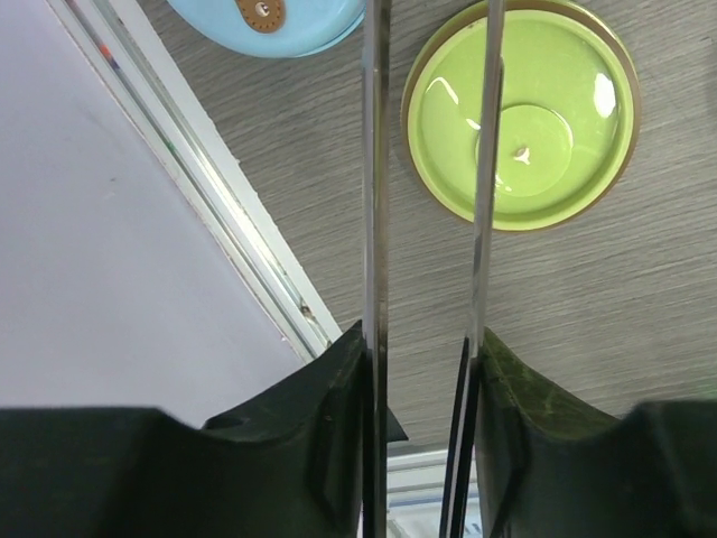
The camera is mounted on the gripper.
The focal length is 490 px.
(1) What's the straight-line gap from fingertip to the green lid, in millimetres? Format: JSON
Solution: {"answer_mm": 139}
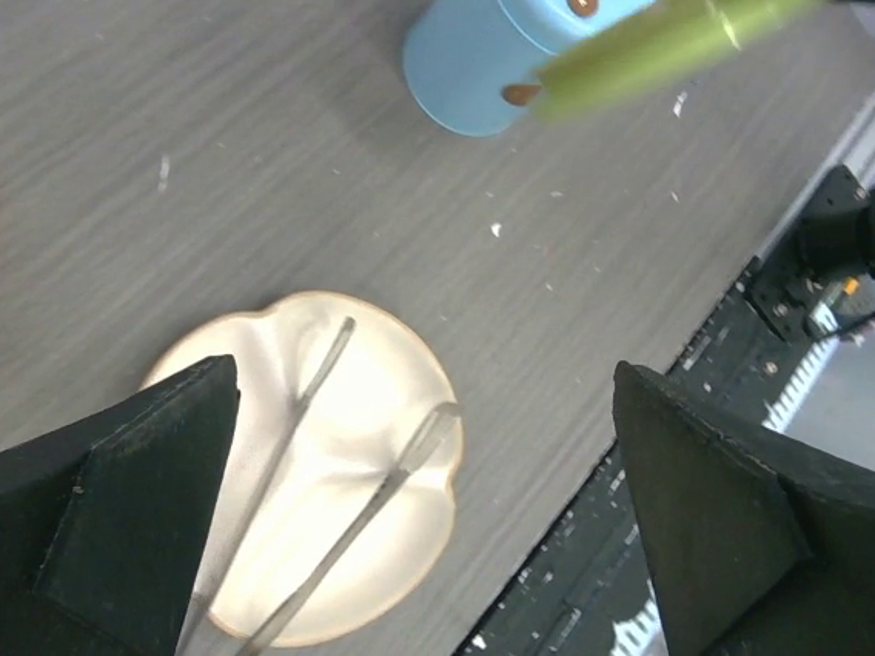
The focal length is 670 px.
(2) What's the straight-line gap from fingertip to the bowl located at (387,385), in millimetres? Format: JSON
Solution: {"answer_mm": 299}
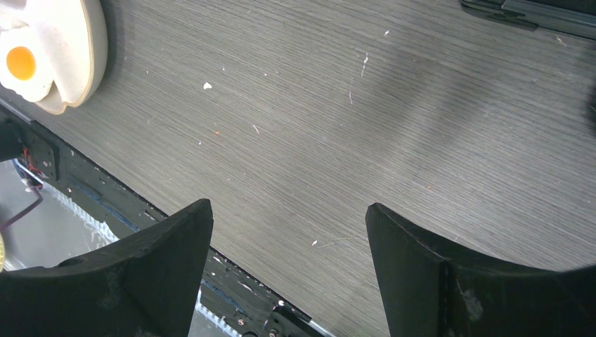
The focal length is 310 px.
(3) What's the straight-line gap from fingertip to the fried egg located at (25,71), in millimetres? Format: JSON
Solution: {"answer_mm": 420}
